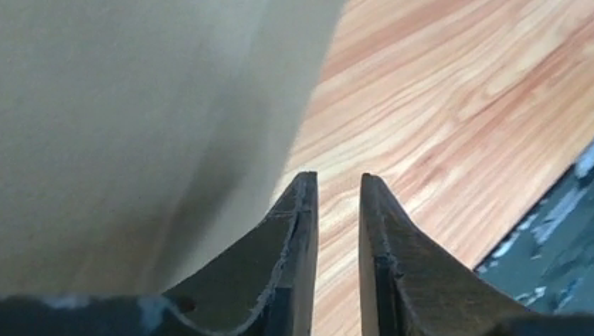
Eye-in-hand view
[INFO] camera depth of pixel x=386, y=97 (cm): 24.7
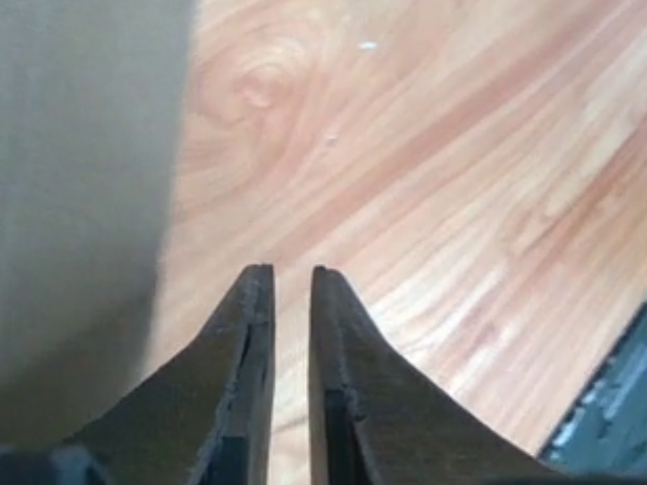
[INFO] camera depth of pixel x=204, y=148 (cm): 19.2
